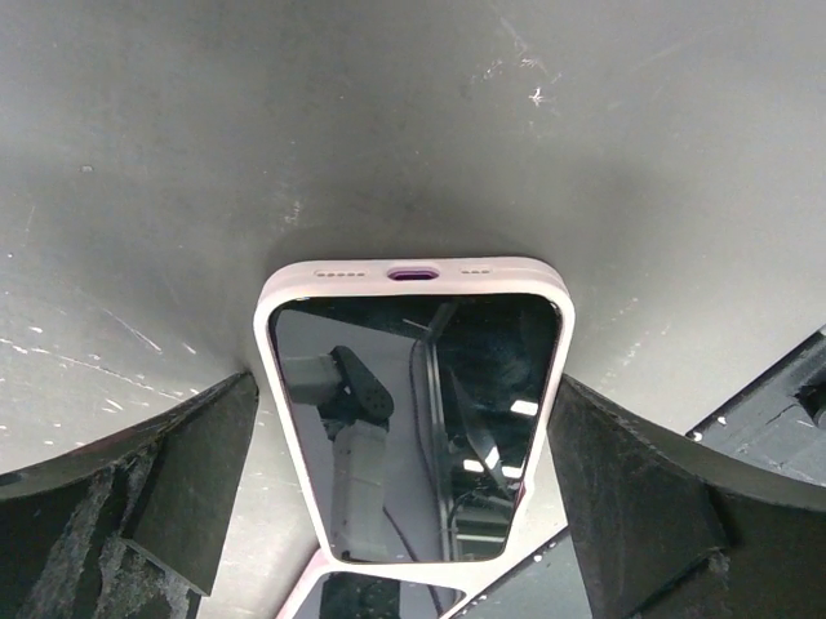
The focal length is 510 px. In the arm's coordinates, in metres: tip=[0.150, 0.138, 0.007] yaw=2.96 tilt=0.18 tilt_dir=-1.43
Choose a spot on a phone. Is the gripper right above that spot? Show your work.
Phone: at (416, 413)
Going straight down, the gripper lands at: (400, 382)
Gap right in the image ~ 0.005 m
Gap up in the image ~ 0.000 m
Image right, in the arm's axes = (cos(yaw), sin(yaw)) = (cos(2.96), sin(2.96)) = (-0.984, 0.181)
Image up, in the arm's axes = (-sin(yaw), cos(yaw)) = (-0.181, -0.984)
Move = gap right * image right + gap up * image up = 0.005 * (-0.984, 0.181) + 0.000 * (-0.181, -0.984) = (-0.005, 0.001) m
New position = tip + move = (0.150, 0.138) + (-0.005, 0.001) = (0.145, 0.139) m
Length of the move = sqrt((-0.005)**2 + 0.001**2) = 0.005 m
Lined up (within 0.02 m)? 0.005 < 0.02, so yes
